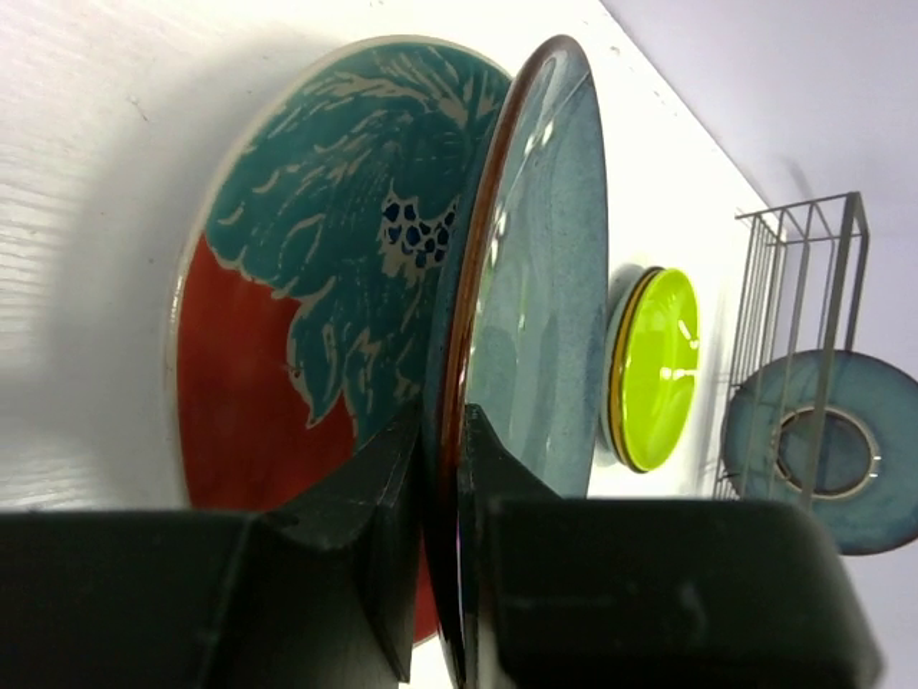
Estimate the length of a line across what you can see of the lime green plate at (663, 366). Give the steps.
Physical span ≈ 15.0 cm
Edge pixels: (645, 473), (662, 267)
Apparent span = sqrt((662 - 645)^2 + (473 - 267)^2) = 207 px
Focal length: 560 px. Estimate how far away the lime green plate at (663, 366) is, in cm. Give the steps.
Distance = focal length * physical span / apparent span = 560 * 15.0 / 207 = 40.6 cm
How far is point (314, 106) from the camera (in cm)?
14.9
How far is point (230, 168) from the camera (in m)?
0.128
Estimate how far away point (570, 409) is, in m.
0.251
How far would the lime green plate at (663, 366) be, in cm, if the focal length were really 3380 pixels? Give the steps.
Distance = focal length * physical span / apparent span = 3380 * 15.0 / 207 = 244.9 cm
